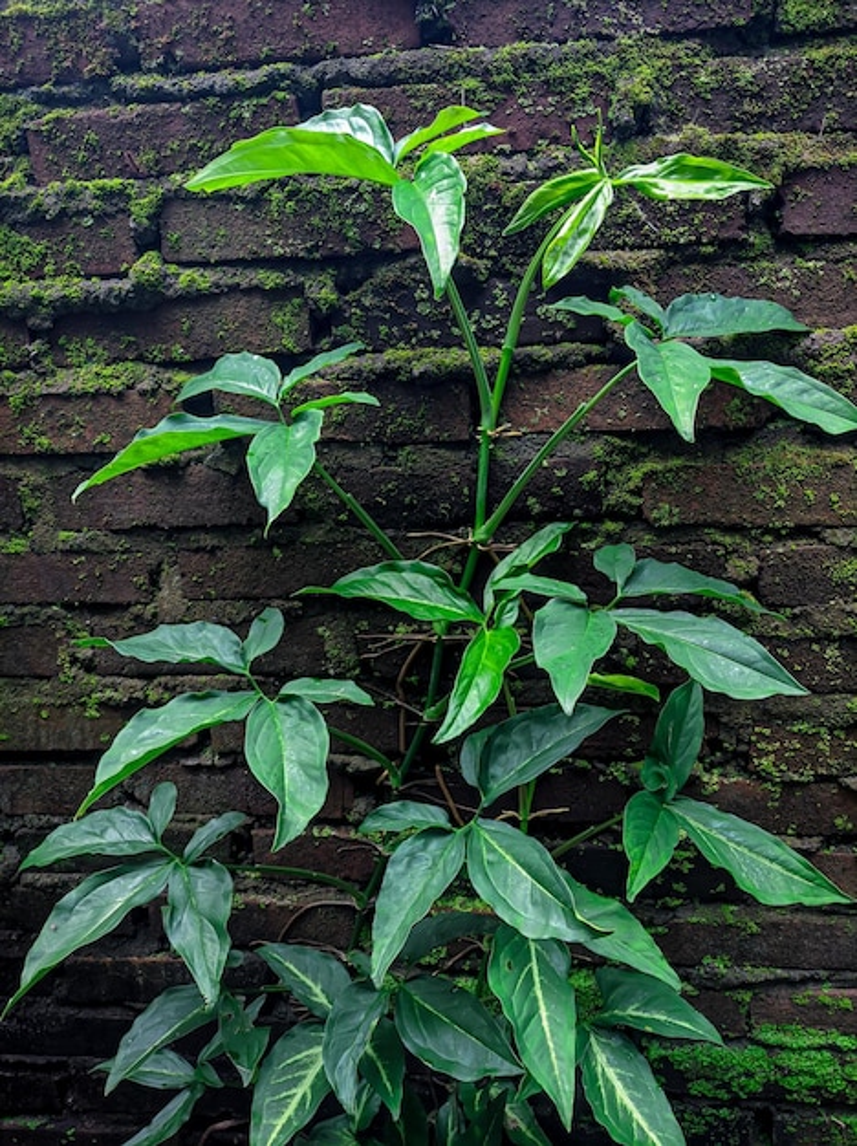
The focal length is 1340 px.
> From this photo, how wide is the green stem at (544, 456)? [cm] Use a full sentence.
The span of the green stem at (544, 456) from edge to edge is 0.8 centimeters.
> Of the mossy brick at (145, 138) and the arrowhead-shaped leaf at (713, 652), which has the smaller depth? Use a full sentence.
Of the mossy brick at (145, 138) and the arrowhead-shaped leaf at (713, 652), the lower depth value goes to the arrowhead-shaped leaf.
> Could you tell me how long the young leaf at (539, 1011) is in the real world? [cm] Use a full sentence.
The estimated length of the young leaf at (539, 1011) is 14.1 centimeters.
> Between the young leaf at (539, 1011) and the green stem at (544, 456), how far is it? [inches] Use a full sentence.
The vector from the green stem at (544, 456) to the young leaf at (539, 1011) has a length of 16.1 inches.
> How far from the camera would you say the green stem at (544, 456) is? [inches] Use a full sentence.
The range from the camera to the green stem at (544, 456) is 40.8 inches.
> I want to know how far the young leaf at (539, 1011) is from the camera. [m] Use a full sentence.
In this image, the depth of the young leaf at (539, 1011) is roughly 0.904 meters.
